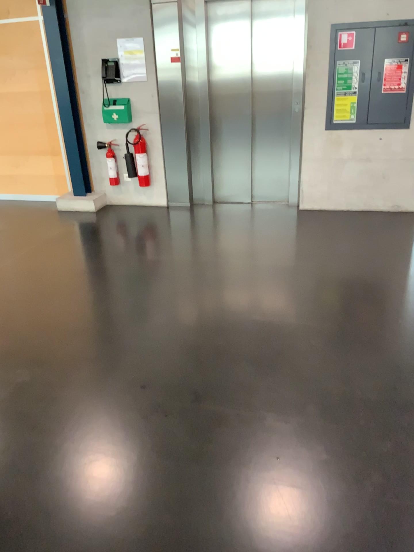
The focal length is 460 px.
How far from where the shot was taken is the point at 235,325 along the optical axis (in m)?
2.93

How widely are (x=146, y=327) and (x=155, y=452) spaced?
1.07 metres

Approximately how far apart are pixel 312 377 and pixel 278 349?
0.31 metres

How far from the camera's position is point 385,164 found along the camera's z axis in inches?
185

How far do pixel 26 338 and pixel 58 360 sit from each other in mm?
371

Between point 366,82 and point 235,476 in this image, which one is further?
point 366,82

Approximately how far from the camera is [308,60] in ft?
15.0

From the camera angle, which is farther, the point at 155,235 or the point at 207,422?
the point at 155,235

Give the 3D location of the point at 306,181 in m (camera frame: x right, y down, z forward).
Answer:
(1.09, -0.96, 4.99)

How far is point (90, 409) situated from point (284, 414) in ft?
3.10

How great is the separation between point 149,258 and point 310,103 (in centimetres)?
232

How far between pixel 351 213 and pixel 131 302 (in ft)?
9.09

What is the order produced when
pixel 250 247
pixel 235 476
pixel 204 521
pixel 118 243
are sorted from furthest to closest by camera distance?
1. pixel 118 243
2. pixel 250 247
3. pixel 235 476
4. pixel 204 521

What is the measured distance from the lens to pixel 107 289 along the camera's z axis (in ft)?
11.5

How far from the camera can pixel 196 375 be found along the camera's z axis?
2480mm

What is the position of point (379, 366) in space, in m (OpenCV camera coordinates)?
(0.93, 0.52, 2.47)

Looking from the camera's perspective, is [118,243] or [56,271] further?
[118,243]

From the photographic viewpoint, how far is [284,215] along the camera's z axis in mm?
4961

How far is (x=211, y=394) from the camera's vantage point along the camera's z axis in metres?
2.33

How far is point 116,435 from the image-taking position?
82.4 inches

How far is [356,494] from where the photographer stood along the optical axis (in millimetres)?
1762

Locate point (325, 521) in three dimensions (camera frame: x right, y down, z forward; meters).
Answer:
(0.43, 0.91, 1.66)

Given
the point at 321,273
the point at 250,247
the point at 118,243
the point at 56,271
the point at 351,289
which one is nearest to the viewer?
the point at 351,289
